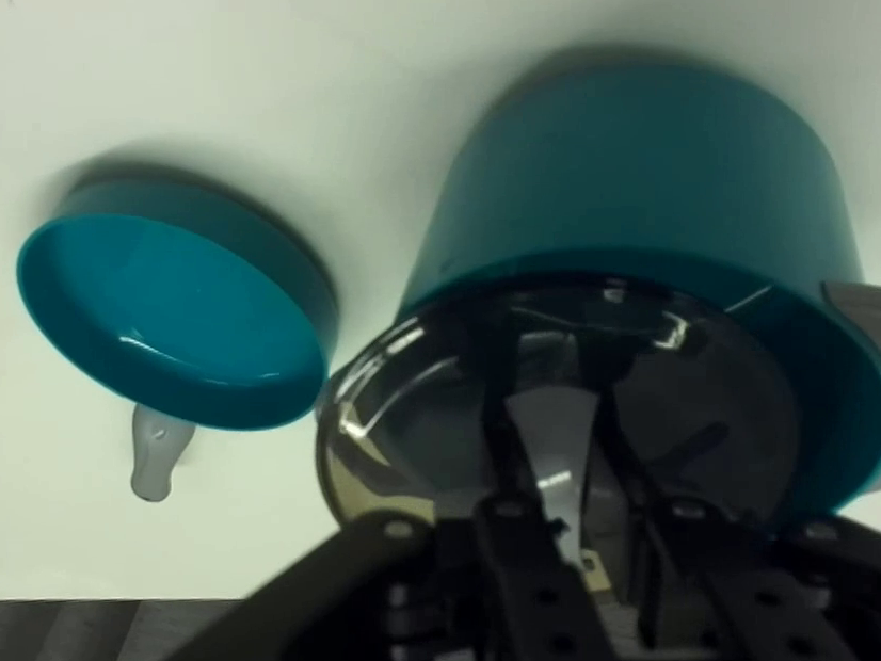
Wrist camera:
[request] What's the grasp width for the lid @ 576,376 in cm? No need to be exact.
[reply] 5 centimetres
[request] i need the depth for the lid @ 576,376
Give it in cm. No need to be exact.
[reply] 16 centimetres
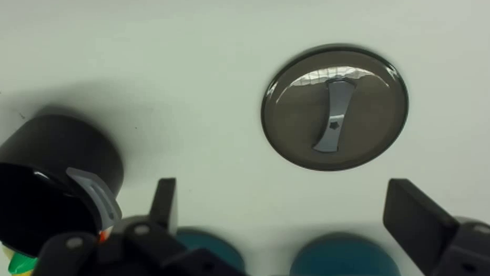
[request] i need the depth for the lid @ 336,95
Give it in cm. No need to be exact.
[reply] 30 centimetres
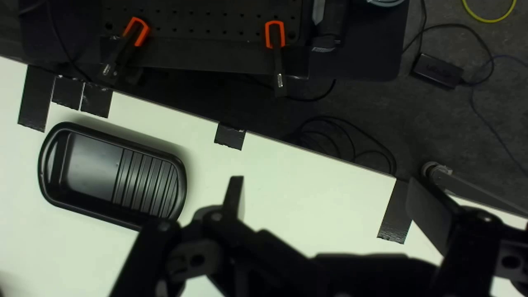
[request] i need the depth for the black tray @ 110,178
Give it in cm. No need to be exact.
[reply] 55 centimetres
